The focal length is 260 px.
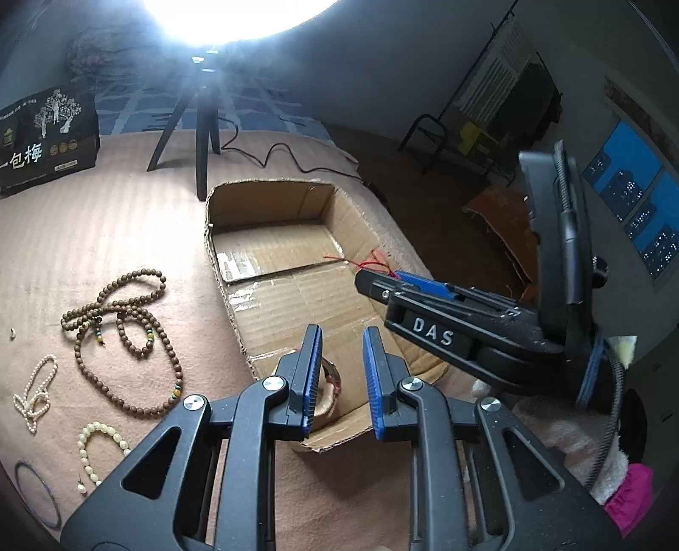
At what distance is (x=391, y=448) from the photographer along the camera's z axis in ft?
0.671

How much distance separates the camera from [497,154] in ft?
6.185

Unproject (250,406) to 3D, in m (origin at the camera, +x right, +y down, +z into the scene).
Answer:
(-0.027, 0.041, 0.067)

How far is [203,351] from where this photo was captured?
0.648ft

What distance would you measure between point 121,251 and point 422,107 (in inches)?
82.97

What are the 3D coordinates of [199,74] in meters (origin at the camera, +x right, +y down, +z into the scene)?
(-0.175, -0.240, 0.222)

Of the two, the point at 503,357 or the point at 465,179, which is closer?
the point at 503,357

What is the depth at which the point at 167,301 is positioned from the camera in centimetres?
20.9

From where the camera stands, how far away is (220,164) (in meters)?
0.370

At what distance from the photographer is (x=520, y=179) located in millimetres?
2234

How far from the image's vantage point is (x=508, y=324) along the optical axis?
0.087m

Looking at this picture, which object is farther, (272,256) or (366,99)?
(366,99)

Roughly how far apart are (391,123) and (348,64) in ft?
2.029

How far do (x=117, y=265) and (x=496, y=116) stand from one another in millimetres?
2353

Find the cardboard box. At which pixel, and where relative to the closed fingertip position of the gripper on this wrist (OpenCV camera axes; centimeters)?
[272, 199], offset (-8.1, -11.6, 16.6)

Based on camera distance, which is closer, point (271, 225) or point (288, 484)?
point (288, 484)

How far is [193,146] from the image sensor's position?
1.223 feet

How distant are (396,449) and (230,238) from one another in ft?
0.931

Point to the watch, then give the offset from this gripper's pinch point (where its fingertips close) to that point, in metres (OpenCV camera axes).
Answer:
(330, 384), offset (-0.008, 0.063, 0.073)
